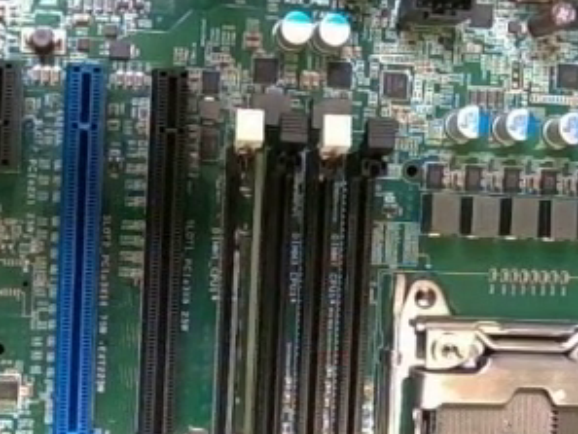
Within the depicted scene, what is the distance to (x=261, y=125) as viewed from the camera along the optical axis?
17.7 cm

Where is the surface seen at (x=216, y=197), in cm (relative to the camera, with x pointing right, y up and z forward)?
(-1.8, 0.5, 19.2)

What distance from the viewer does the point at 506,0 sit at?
20.9cm

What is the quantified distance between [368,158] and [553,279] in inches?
2.47

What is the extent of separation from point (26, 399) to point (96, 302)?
0.03 metres

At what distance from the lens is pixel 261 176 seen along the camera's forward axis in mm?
192

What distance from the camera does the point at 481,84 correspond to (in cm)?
20.7

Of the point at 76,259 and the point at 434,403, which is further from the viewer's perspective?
the point at 434,403

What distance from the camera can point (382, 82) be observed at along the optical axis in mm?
201

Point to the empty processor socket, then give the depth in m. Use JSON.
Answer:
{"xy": [526, 427], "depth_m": 0.206}

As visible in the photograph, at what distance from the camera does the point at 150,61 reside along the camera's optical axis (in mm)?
190

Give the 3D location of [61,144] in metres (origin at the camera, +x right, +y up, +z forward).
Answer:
(-0.056, 0.018, 0.185)

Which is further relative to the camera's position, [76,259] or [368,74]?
[368,74]

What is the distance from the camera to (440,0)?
0.20 meters

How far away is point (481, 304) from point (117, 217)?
97 millimetres

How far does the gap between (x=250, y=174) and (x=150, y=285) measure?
0.04 meters

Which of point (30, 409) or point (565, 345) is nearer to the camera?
point (30, 409)

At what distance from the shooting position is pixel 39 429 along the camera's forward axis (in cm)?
18.4
